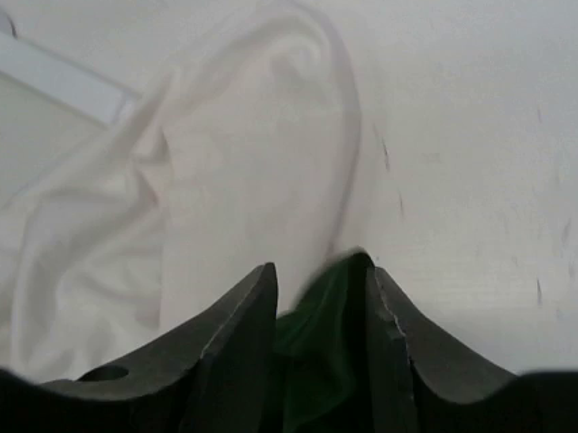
> Along the viewing direction, how far away is the spot at (43, 357)? Use a full sentence.
Judging by eye, the spot at (43, 357) is 404 millimeters from the camera.
> Compare the depth of the spot at (188, 315) and the spot at (501, 294); which is closer to the camera? Use a full sentence.
Between the spot at (501, 294) and the spot at (188, 315), the nearer to the camera turns out to be the spot at (501, 294).
> how far away is the spot at (538, 34) from the spot at (519, 261)
Use a full sentence.
The estimated distance from the spot at (538, 34) to the spot at (519, 261) is 159 millimeters.
> Tell me whether the spot at (169, 340) is closer to the camera than the spot at (538, 34). (Y/N)
Y.
> Give me the depth of the spot at (519, 261). Use a full sentence.
The distance between the lens and the spot at (519, 261) is 324 millimeters.
> Work out how far the spot at (502, 117) is from the camera's viewpoint. Use a full sentence.
Judging by eye, the spot at (502, 117) is 345 millimeters from the camera.
